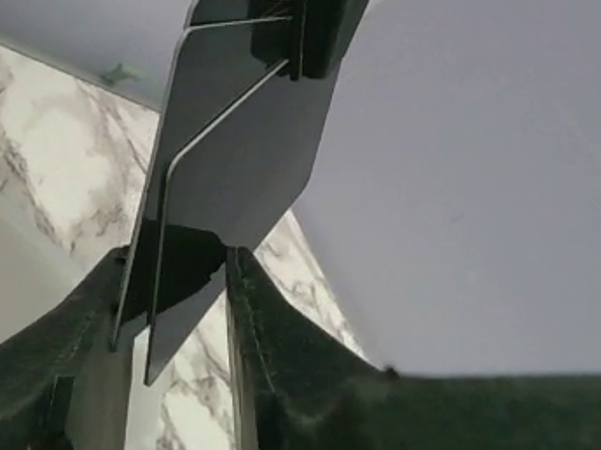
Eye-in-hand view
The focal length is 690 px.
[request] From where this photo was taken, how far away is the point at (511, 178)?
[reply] 57.1 cm
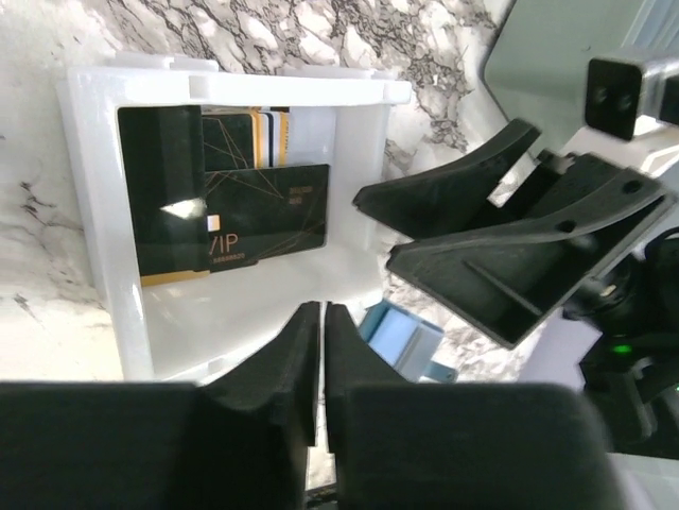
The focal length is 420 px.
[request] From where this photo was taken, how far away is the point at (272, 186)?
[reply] 23.4 cm
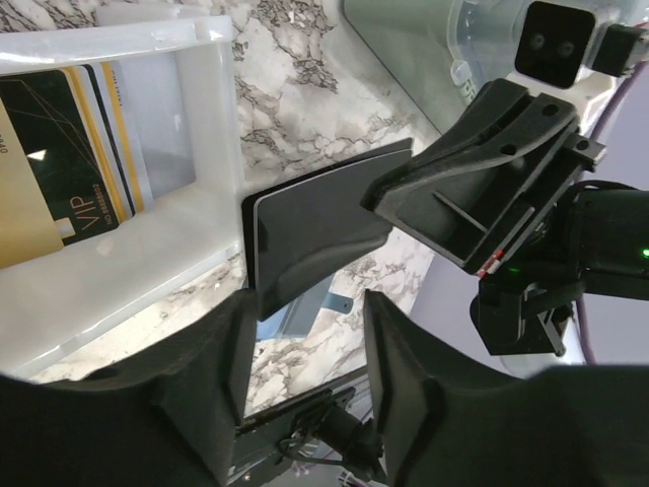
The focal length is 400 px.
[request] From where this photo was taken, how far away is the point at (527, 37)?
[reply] 23.3 cm
